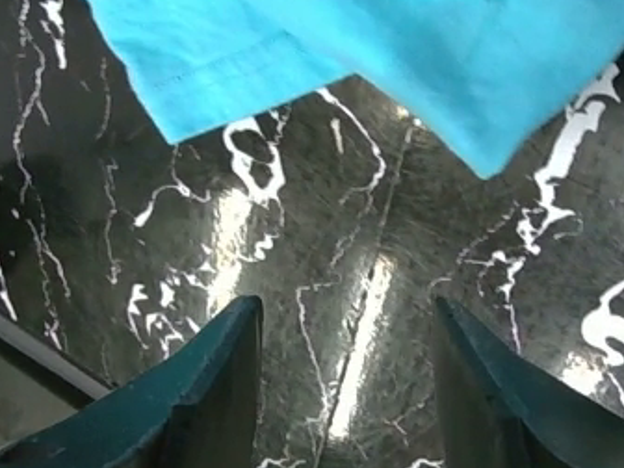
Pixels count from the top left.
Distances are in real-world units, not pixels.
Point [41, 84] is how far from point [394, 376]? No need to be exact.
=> Approx. 179 mm
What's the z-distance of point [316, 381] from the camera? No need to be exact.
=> Approx. 290 mm
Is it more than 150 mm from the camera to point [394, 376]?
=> Yes
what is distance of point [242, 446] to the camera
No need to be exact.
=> Approx. 127 mm
